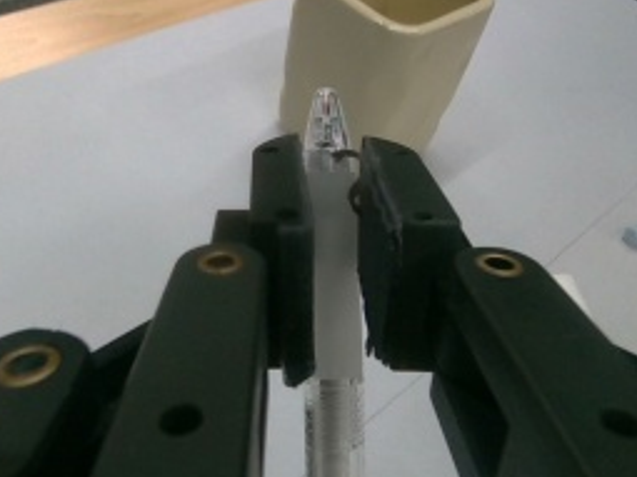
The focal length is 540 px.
Measured from the camera, the cream cup at <388, 36> is 24.0 centimeters away.
The camera sees the point at <218, 163> at a depth of 31.7 centimeters.
The point at <613, 198> is at a depth of 35.8 centimeters.
The real-world distance between the cream cup at <388, 36> and the point at <613, 198> is approximately 20.8 centimeters.
Measured point to point, the point at <493, 196> and the point at <563, 378> are 29.3 centimeters apart.
